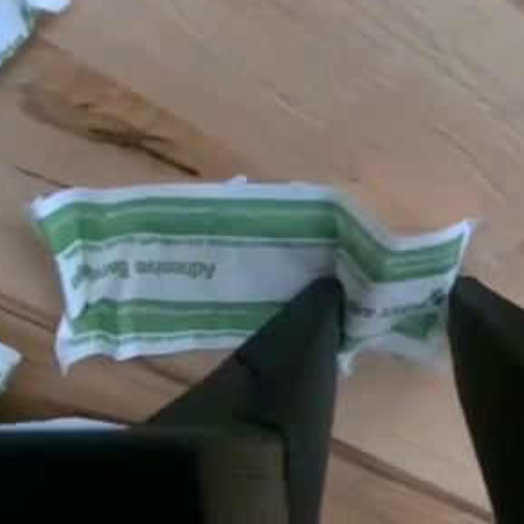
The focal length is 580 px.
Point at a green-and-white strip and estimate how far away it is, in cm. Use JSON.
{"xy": [207, 281], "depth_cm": 8.7}
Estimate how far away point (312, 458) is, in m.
0.075
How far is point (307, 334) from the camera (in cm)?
7.9
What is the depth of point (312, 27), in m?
0.071
